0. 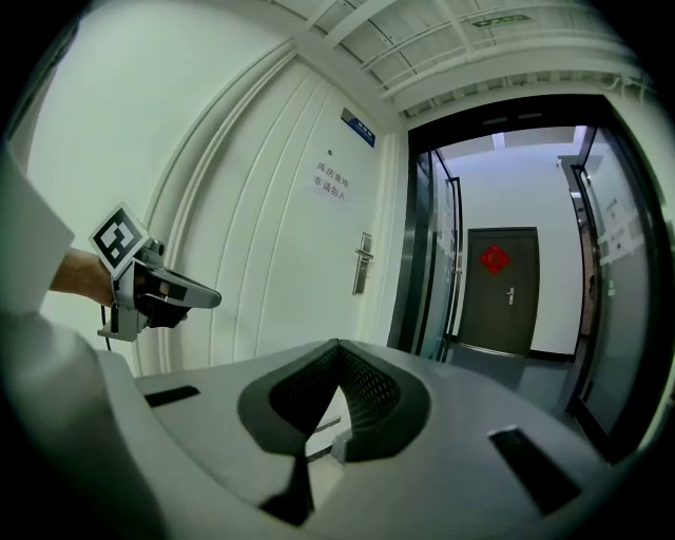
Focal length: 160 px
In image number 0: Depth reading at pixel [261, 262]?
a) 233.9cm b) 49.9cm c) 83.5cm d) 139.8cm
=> b)
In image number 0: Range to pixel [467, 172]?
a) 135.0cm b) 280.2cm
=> b)
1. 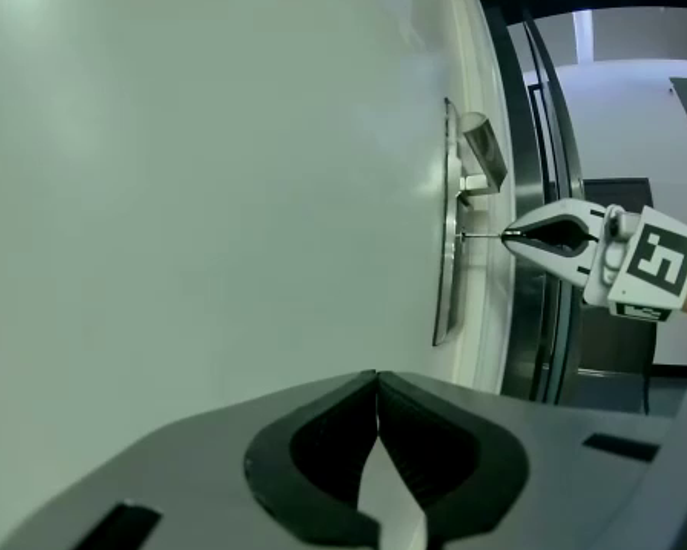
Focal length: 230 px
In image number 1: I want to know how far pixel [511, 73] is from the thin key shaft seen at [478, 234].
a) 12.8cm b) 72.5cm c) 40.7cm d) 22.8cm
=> b)
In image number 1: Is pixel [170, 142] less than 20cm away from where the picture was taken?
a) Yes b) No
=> a)
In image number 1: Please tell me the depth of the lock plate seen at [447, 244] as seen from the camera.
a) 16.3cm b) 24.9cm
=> b)
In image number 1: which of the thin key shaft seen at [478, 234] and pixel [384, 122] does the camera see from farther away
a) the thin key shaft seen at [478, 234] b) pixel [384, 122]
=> a)
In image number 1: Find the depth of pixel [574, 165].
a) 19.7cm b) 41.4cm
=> b)
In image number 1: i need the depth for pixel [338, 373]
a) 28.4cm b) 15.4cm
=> b)
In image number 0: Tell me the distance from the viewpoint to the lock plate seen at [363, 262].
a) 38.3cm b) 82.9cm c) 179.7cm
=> b)
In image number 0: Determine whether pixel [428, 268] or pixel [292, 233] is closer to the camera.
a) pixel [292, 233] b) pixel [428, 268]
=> a)
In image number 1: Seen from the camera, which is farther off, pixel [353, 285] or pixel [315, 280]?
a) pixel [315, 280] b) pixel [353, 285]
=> b)
